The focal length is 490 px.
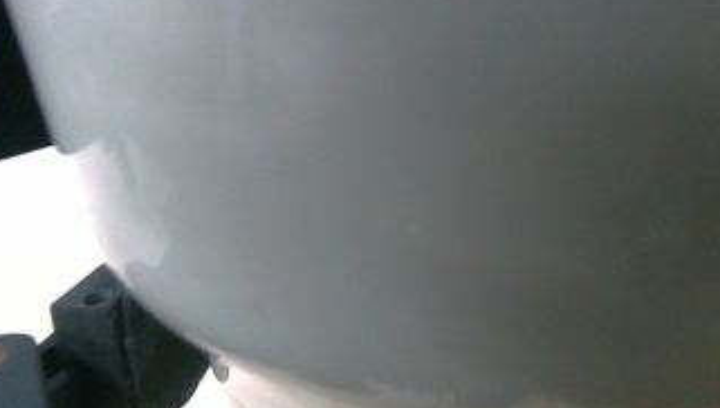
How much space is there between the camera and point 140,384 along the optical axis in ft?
0.231

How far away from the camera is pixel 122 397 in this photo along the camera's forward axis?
6.9cm

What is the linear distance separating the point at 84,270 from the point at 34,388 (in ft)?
0.836

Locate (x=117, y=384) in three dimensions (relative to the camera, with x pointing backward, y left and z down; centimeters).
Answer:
(-6.9, 3.2, 2.4)

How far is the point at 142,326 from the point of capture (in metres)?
0.072

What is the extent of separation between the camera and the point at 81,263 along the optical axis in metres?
0.293

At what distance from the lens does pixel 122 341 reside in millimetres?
69

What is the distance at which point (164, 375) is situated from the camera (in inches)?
2.95

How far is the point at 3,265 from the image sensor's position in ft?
0.961

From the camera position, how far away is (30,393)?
0.196 feet

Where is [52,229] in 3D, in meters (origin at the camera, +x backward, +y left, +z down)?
(-0.325, 0.192, 0.016)

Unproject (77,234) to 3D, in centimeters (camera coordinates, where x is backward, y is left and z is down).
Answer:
(-32.2, 17.5, 1.9)

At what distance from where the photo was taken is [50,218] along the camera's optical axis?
13.32 inches
